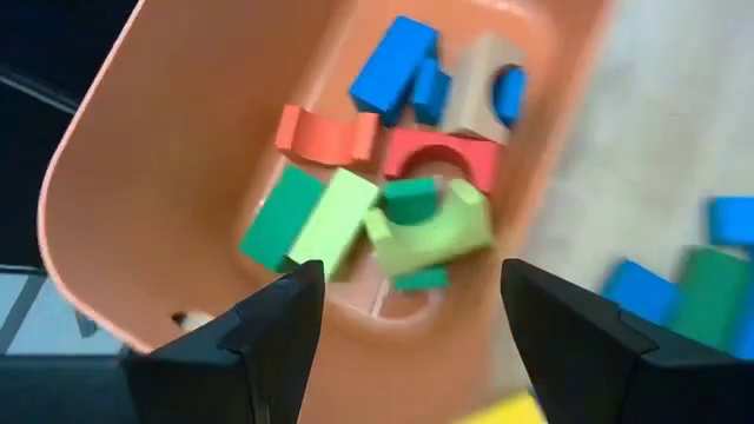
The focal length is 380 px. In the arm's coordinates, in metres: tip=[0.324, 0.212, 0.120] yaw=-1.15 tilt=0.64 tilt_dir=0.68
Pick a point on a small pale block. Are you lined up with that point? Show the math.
Small pale block: at (325, 239)
Spot straight below the gripper: (437, 301)
Gap right in the picture: about -0.061 m
Gap up in the picture: about 0.034 m
Picture right, in the arm's axes = (cos(yaw), sin(yaw)) = (cos(-1.15), sin(-1.15)) = (0.408, -0.913)
Picture up, in the arm's axes = (-sin(yaw), cos(yaw)) = (0.913, 0.408)
Move = gap right * picture right + gap up * picture up = -0.061 * (0.408, -0.913) + 0.034 * (0.913, 0.408) = (0.006, 0.070) m
New position = tip + move = (0.324, 0.212) + (0.006, 0.070) = (0.330, 0.282) m
Distance to move = sqrt(0.006^2 + 0.070^2) = 0.070 m
Lined up (within 0.02 m)? 0.070 >= 0.02, so no
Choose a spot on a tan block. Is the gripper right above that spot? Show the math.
Tan block: at (469, 118)
Spot straight below the gripper: (437, 301)
Gap right in the picture: about 0.024 m
Gap up in the picture: about 0.095 m
Picture right, in the arm's axes = (cos(yaw), sin(yaw)) = (cos(-1.15), sin(-1.15)) = (0.408, -0.913)
Picture up, in the arm's axes = (-sin(yaw), cos(yaw)) = (0.913, 0.408)
Move = gap right * picture right + gap up * picture up = 0.024 * (0.408, -0.913) + 0.095 * (0.913, 0.408) = (0.097, 0.017) m
New position = tip + move = (0.324, 0.212) + (0.097, 0.017) = (0.421, 0.229) m
Distance to move = sqrt(0.097^2 + 0.017^2) = 0.098 m
Lined up (within 0.02 m)? 0.098 >= 0.02, so no
